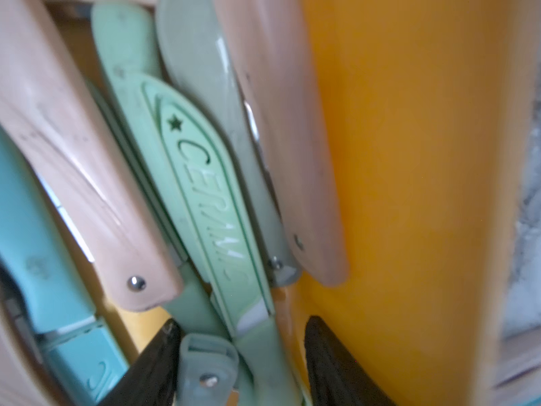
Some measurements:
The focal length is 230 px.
<question>Distance from the end of the fingers to the mint-green fruit knife, please. Report lengths in m. Roughly is fine.</question>
<answer>0.06</answer>
<question>Distance between end-effector fingertips and the grey-green handle (m)? Roughly is fine.</question>
<answer>0.02</answer>
